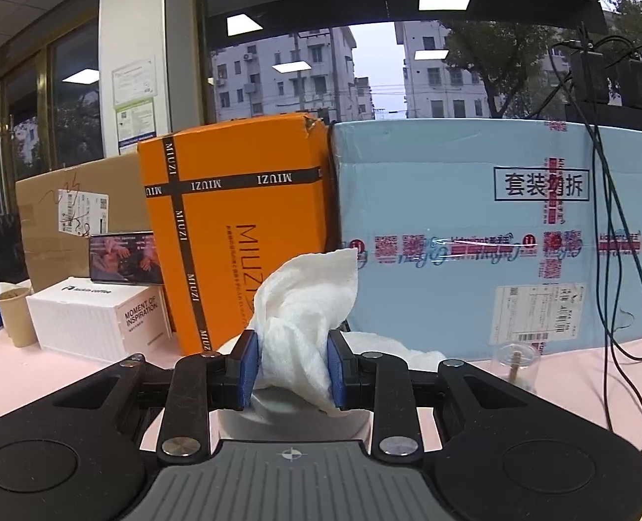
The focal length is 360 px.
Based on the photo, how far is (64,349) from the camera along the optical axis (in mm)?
457

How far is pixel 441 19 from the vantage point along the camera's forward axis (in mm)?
2935

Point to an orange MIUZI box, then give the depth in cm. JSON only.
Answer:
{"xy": [231, 227], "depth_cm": 39.4}

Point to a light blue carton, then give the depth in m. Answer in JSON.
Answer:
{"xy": [498, 242], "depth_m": 0.378}

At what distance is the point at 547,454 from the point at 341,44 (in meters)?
3.777

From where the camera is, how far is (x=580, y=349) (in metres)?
0.390

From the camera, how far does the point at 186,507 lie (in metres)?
0.042

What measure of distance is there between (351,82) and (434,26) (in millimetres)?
1046

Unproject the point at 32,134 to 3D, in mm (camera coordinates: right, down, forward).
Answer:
(-2644, -1169, 2509)

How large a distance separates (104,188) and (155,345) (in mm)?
254

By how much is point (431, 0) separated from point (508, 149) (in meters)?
3.591

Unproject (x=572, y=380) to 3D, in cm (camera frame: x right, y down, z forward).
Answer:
(29.2, 13.8, 33.8)

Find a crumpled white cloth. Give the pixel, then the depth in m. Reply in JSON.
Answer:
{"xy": [305, 321], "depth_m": 0.131}

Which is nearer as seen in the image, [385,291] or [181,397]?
[181,397]

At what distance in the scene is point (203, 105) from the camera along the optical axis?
6.730 feet

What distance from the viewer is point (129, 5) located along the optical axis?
60.37 inches

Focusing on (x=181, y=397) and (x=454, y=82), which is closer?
(x=181, y=397)

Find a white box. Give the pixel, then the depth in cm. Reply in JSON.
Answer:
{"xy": [97, 316], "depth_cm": 42.3}

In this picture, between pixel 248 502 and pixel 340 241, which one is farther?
pixel 340 241

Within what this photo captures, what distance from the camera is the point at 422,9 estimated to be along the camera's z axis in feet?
9.609

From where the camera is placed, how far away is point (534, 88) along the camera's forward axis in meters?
2.900

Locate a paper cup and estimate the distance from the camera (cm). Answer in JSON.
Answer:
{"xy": [16, 316], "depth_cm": 46.5}
